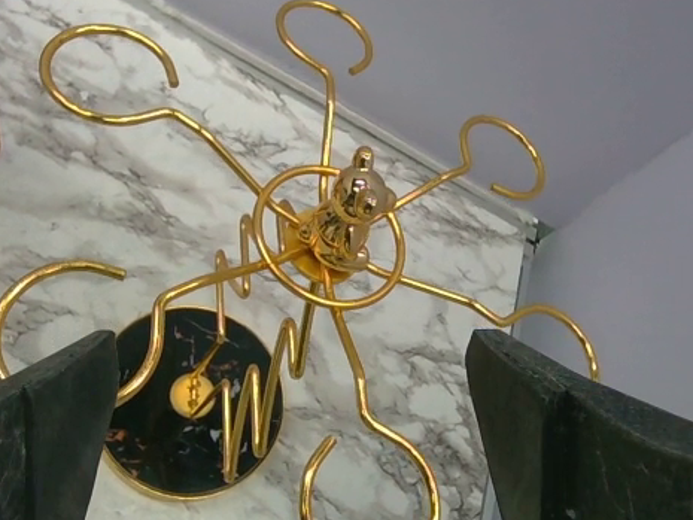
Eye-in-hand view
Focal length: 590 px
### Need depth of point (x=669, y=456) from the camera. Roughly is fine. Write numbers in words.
Seven centimetres.

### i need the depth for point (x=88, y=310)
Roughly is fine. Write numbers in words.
Forty-seven centimetres.

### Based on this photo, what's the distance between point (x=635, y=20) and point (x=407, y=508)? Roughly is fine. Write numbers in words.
Forty-nine centimetres.

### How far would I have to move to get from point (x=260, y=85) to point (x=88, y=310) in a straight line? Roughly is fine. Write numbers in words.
Thirty-three centimetres.

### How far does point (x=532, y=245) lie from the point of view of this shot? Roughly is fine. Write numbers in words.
Seventy-eight centimetres.

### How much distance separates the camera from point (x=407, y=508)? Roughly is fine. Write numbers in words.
Fifty-one centimetres.

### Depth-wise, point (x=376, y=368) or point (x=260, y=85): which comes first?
Point (x=376, y=368).

